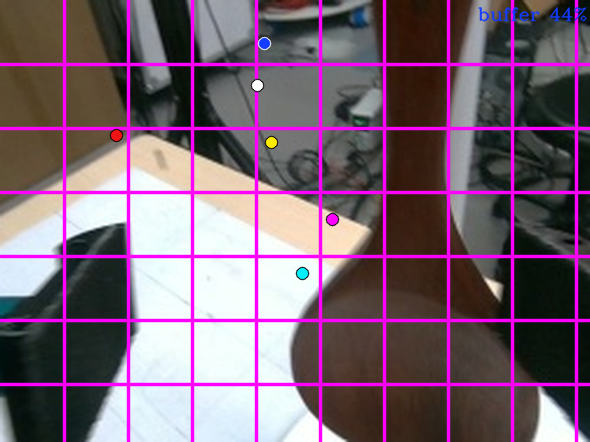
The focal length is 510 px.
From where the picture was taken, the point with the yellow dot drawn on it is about 2.1 metres away.
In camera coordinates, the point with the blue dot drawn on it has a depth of 2.9 metres.
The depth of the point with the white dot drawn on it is 2.5 metres.
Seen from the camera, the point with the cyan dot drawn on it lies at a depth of 0.6 metres.
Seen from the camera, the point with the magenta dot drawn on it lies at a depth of 0.6 metres.
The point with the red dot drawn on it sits 2.2 metres from the camera.
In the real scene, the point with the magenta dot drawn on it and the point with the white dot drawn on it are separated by 2.0 metres, point to point.
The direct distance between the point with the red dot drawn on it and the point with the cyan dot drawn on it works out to 1.9 metres.
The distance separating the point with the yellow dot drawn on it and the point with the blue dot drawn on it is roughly 1.1 metres.
